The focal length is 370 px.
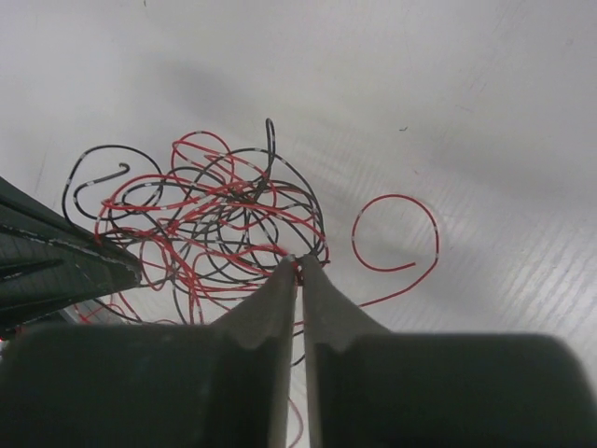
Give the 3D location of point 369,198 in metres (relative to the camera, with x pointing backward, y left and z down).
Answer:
(-0.241, -0.044, -0.017)

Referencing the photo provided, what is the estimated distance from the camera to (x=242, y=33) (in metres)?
0.29

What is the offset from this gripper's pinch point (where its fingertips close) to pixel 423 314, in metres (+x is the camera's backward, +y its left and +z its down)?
(-0.073, -0.074, 0.037)

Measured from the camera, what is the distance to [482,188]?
21.2 cm

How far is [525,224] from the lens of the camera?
202mm

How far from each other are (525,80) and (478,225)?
85 mm

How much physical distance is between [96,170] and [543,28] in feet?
1.25

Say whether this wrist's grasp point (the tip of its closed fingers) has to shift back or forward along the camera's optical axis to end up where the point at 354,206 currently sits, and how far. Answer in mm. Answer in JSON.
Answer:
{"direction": "forward", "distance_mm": 96}

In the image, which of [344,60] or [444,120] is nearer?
[444,120]

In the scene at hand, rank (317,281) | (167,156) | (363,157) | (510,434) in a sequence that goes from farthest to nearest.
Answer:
(167,156) → (363,157) → (317,281) → (510,434)

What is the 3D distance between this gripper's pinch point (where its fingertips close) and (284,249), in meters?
0.12

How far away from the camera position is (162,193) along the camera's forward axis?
12.68 inches

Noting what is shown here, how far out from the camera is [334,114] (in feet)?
0.84

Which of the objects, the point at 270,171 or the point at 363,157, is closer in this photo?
the point at 363,157

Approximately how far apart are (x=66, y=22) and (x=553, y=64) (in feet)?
1.52

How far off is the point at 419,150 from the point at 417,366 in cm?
21.5

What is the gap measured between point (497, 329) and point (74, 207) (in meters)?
0.40

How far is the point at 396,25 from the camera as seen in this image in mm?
238

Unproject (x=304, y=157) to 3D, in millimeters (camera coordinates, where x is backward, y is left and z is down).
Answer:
(-263, 0, -48)

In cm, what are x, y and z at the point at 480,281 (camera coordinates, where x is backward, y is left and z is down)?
(-20.9, -10.2, 3.3)

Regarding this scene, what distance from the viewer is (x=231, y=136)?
11.50 inches

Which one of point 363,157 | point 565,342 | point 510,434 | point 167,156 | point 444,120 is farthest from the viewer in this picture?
point 167,156

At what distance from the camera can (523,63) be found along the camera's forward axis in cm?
20.6

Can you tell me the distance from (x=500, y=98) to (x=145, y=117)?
291mm

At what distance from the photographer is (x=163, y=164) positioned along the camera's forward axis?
323 mm

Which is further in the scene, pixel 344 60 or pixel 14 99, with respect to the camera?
pixel 14 99

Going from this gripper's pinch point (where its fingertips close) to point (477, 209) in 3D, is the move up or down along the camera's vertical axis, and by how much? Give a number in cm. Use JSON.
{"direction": "up", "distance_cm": 2.6}
